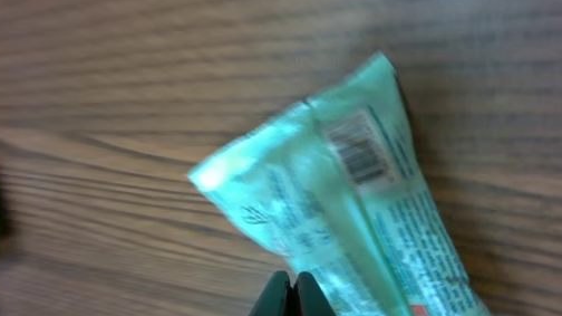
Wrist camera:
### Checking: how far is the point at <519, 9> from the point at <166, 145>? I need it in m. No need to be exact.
Around 0.15m, point to point.

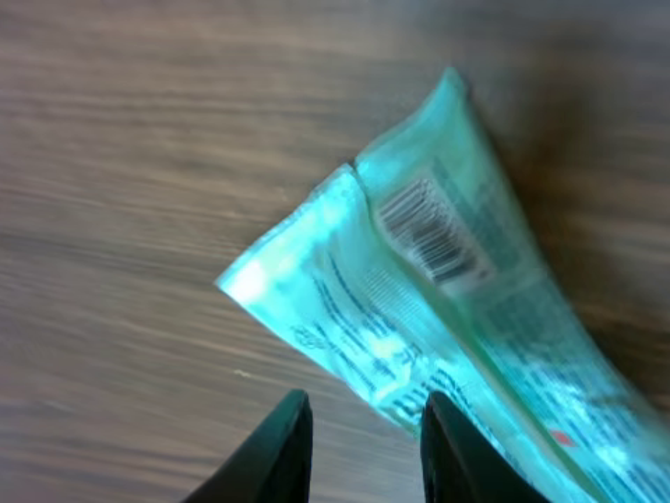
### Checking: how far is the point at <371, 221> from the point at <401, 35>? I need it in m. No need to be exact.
Around 0.05m, point to point.

